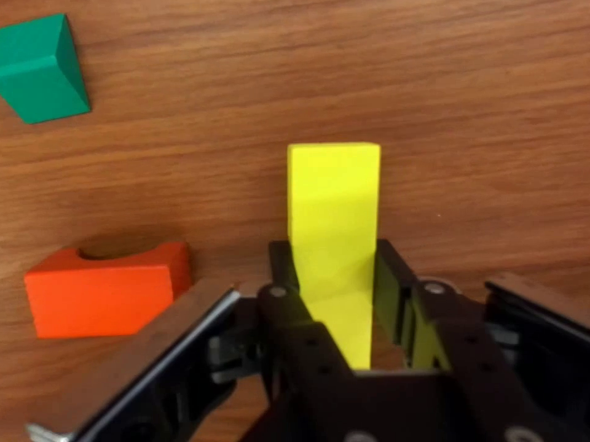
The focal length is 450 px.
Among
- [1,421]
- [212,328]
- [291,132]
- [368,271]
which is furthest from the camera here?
[1,421]

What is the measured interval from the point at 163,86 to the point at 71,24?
4.5 cm

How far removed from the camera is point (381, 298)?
15.8cm

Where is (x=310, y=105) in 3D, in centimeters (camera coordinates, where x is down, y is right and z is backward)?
(-4.8, 0.6, -19.0)

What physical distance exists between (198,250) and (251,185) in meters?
0.04

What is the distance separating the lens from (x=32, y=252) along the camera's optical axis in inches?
8.22

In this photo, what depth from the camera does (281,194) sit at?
20.0 cm

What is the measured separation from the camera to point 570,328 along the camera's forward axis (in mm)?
113

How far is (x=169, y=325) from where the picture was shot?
0.355 ft

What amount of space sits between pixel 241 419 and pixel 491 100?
7.55 inches

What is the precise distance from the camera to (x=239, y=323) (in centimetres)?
11.9

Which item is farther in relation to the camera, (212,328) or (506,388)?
(212,328)

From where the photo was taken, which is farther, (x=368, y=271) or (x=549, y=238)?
(x=549, y=238)

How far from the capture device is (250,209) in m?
0.20

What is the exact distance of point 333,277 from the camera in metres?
0.17

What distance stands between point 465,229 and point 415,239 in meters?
0.02

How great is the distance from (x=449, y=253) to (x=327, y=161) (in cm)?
8.3

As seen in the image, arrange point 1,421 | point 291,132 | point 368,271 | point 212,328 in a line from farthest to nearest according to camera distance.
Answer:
point 1,421 > point 291,132 > point 368,271 > point 212,328

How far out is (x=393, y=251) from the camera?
160 mm

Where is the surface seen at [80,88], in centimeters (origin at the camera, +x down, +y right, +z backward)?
(-5.5, -9.0, -18.2)

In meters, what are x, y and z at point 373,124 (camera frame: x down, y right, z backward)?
(-0.040, 0.033, -0.192)

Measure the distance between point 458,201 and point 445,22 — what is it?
0.238 feet
